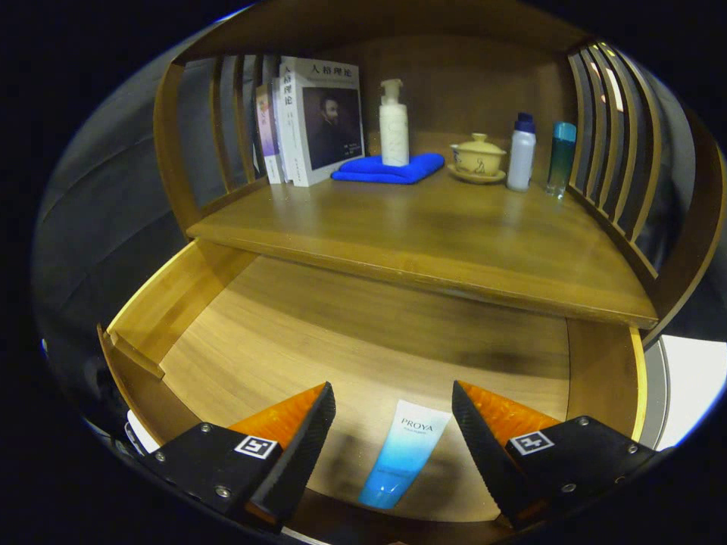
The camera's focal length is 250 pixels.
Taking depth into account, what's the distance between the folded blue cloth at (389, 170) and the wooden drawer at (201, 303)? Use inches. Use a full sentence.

Taking depth into account, the folded blue cloth at (389, 170) and the wooden drawer at (201, 303) are 13.9 in apart.

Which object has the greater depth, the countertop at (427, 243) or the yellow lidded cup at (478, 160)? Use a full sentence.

Given the countertop at (427, 243) and the yellow lidded cup at (478, 160), the farther one from the lens is the yellow lidded cup.

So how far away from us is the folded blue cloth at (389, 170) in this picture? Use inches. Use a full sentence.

Looking through the camera, the folded blue cloth at (389, 170) is about 12.7 in away.

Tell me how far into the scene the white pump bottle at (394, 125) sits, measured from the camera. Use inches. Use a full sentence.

The white pump bottle at (394, 125) has a depth from the camera of 12.3 in.

